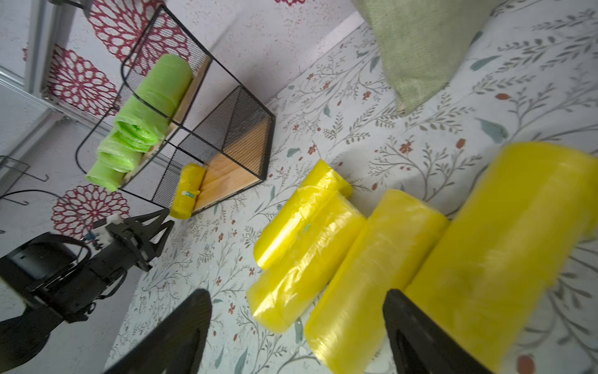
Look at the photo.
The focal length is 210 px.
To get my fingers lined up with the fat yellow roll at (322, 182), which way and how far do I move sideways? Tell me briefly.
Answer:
Roughly 2.7 centimeters right for the fat yellow roll at (322, 182).
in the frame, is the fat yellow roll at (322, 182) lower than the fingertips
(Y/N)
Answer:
N.
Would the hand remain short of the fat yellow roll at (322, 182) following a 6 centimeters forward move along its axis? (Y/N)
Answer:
Y
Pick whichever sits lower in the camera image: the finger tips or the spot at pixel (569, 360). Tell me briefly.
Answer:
The spot at pixel (569, 360) is lower in the camera image.
